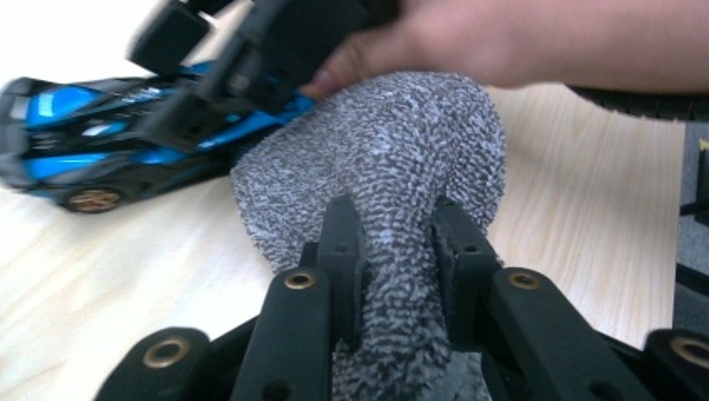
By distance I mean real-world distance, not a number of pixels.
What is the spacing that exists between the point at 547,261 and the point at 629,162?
0.102m

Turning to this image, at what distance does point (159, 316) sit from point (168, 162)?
0.234 ft

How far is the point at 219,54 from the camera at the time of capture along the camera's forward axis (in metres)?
0.134

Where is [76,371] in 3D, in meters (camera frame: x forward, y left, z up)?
(0.148, 0.115, -0.071)

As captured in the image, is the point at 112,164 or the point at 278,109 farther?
the point at 112,164

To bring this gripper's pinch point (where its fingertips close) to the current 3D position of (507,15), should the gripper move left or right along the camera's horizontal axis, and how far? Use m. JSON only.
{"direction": "right", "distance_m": 0.049}

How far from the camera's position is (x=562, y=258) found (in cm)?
19.5

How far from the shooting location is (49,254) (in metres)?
0.170

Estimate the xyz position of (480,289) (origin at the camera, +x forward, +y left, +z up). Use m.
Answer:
(0.070, -0.024, -0.017)

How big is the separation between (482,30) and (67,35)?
0.262 m

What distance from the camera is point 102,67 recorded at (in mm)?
228

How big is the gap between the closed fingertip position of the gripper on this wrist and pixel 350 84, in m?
0.076

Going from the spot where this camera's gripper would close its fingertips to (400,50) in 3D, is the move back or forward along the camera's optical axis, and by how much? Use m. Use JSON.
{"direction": "forward", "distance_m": 0.036}

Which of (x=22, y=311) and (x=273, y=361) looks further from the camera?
(x=22, y=311)

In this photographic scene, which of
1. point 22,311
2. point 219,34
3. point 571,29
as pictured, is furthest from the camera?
point 219,34

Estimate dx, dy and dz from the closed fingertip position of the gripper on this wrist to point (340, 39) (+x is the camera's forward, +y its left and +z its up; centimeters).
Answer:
(2.1, 1.5, 6.8)

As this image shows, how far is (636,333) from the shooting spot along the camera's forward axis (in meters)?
0.179

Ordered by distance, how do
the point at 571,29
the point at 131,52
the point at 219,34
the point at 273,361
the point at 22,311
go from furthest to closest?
the point at 219,34 > the point at 131,52 > the point at 22,311 > the point at 571,29 > the point at 273,361

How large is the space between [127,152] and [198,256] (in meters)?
0.059

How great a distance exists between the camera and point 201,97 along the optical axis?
0.138 metres

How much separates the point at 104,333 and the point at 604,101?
0.250m

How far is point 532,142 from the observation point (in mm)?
233

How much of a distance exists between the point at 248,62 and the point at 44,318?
142mm

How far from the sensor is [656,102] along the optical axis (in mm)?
158

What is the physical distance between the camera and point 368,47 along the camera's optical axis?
15.2 cm

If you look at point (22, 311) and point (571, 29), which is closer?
point (571, 29)

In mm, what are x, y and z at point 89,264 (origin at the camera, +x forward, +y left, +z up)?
(169, 125, -30)
